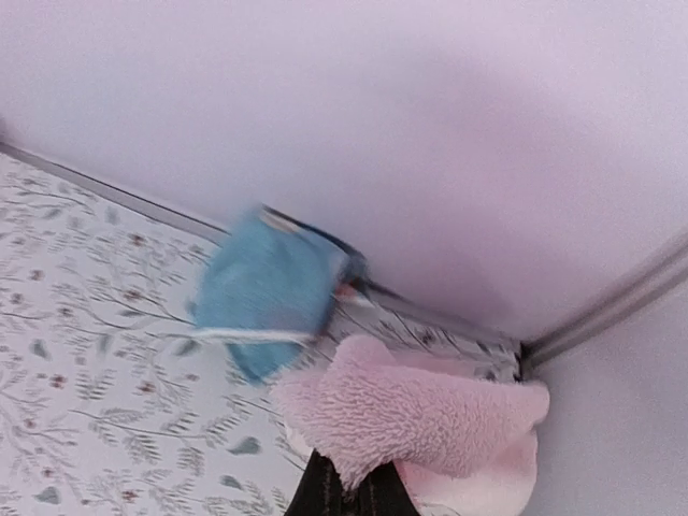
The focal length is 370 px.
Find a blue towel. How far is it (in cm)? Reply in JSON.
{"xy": [271, 282], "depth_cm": 33.4}
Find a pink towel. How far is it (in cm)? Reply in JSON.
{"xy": [371, 413], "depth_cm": 8.0}
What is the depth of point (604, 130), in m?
0.203
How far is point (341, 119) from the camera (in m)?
0.272
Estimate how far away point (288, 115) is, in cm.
28.1
